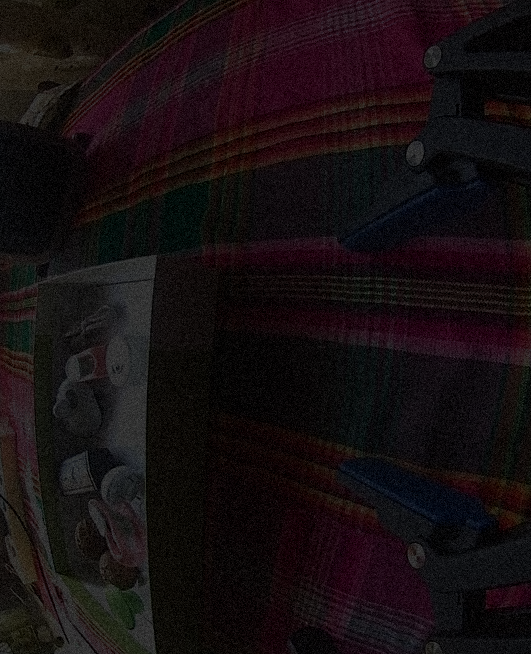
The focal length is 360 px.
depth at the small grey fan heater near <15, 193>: 22cm
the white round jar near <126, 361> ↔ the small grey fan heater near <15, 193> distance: 18cm
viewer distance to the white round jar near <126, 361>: 17cm
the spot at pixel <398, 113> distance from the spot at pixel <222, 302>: 11cm
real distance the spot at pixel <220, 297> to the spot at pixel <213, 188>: 6cm
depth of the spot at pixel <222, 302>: 16cm
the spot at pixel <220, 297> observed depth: 16cm
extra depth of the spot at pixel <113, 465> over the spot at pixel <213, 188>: 3cm
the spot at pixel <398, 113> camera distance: 12cm
